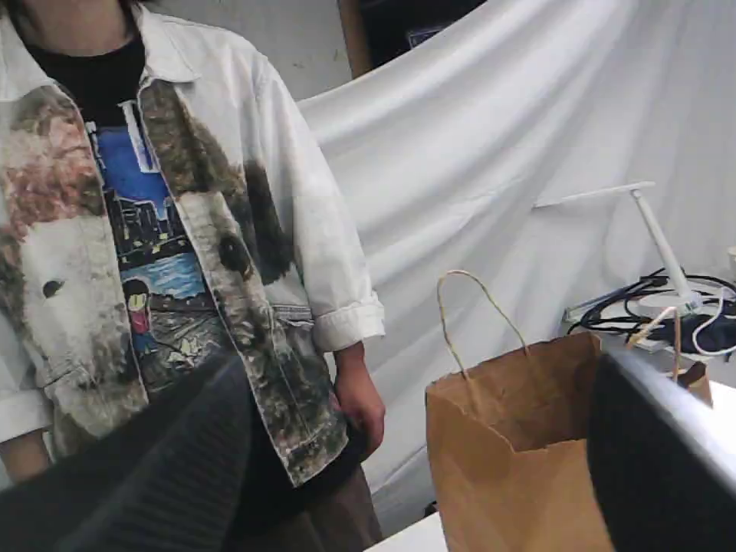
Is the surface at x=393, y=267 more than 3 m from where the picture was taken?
Nope.
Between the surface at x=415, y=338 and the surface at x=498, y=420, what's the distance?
0.85 m.
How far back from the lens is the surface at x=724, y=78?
1.82 m.
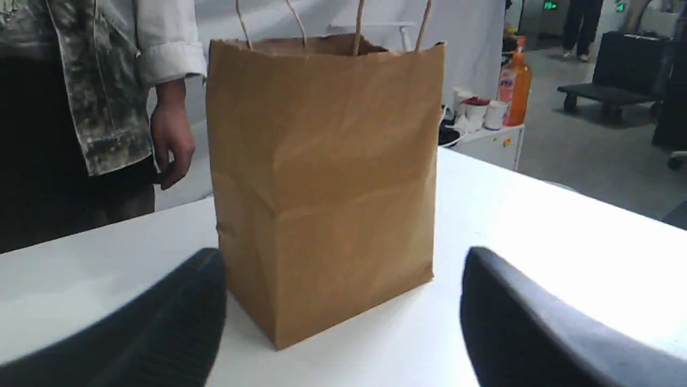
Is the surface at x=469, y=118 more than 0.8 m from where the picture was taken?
Yep.
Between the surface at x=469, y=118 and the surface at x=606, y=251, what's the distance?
1.10 m.
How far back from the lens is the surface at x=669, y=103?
3.48 m.
